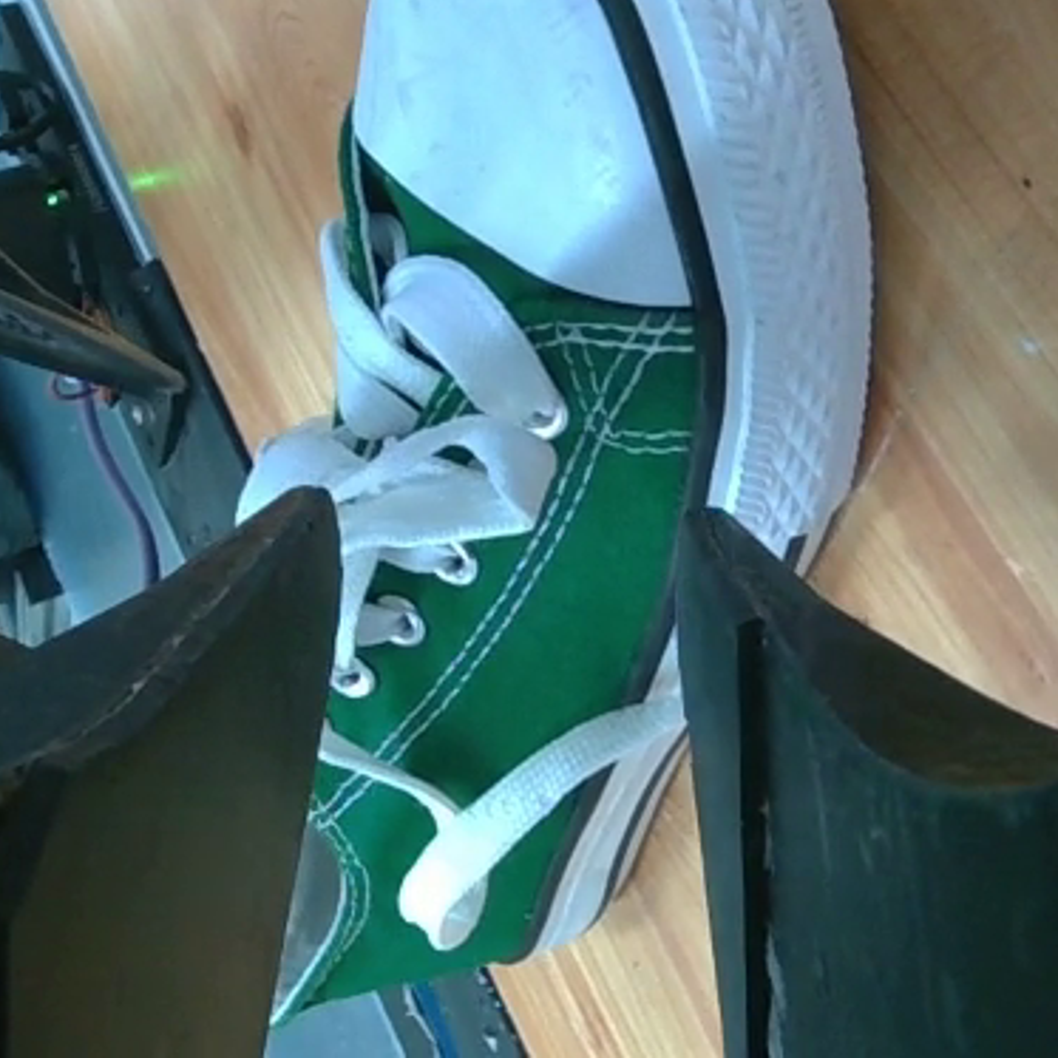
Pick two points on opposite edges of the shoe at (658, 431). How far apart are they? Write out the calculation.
Real span ≈ 7.8 cm
Endpoints: (339, 353), (848, 478)
Apparent span = √((848 - 339)² + (478 - 353)²) = 524 px
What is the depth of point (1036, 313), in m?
0.144
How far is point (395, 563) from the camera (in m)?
0.188
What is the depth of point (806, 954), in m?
0.075
